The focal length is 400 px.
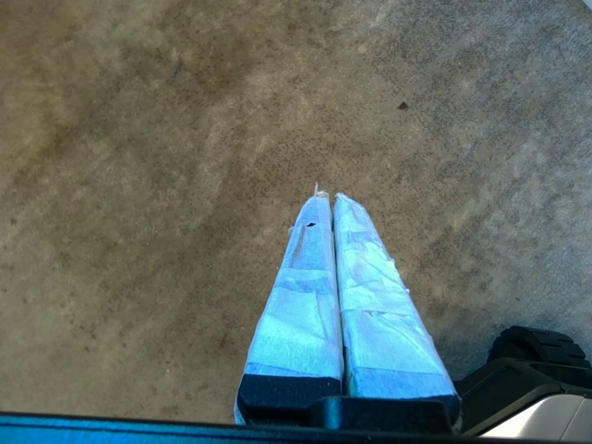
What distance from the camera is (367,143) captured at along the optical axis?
570 mm

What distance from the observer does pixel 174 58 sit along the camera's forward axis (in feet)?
1.82

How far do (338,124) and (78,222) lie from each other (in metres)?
0.39

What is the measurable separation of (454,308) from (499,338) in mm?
73

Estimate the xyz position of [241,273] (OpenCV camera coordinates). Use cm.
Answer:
(-7.9, 7.4, 57.2)

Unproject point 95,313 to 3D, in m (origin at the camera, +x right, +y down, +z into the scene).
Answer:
(-0.289, 0.132, 0.568)

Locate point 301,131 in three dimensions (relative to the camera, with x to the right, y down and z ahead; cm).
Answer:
(0.7, -12.7, 56.6)

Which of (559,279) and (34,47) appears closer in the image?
(34,47)

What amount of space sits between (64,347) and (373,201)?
49.2 centimetres

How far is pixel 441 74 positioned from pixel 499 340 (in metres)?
0.39

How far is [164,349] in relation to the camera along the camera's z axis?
57.4cm

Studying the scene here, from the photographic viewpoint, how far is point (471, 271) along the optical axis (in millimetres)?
582

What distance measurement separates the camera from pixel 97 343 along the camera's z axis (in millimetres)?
570

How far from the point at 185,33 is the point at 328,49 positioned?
0.20 metres

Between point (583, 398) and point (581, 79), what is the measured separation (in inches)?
18.11

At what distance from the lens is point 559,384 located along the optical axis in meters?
0.34

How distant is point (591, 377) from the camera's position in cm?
37.4

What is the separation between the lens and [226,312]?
57.4 centimetres

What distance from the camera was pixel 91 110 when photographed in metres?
0.56
